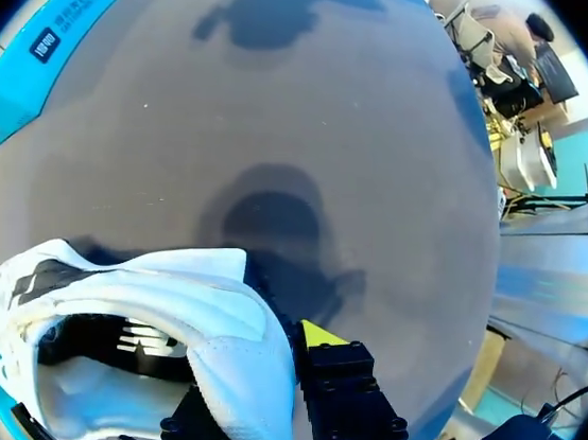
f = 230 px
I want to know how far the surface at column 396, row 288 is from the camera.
16.9cm
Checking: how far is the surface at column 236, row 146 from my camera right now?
16.2cm
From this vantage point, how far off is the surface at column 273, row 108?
16.8cm
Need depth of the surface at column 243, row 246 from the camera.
15.7cm
